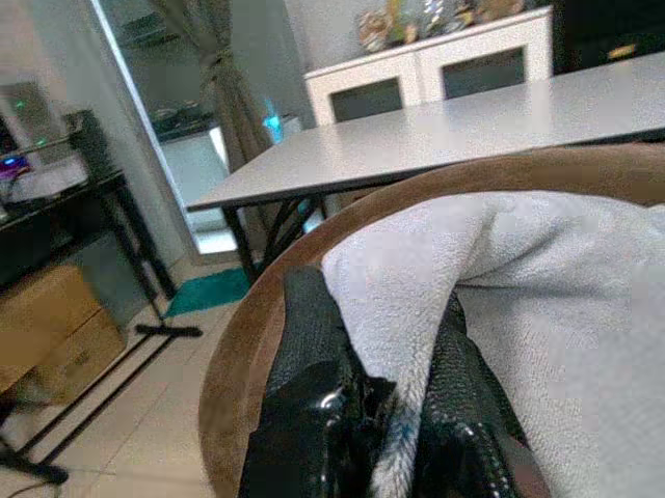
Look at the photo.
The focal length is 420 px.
the grey cloth at [540, 280] ↔ the surface at [516, 155] distance:
57.7 cm
depth at the grey cloth at [540, 280]:
9.5 cm
the surface at [525, 26] camera depth:
109.5 cm
far object the surface at [635, 385] vs the surface at [451, 78]:
The surface at [451, 78]
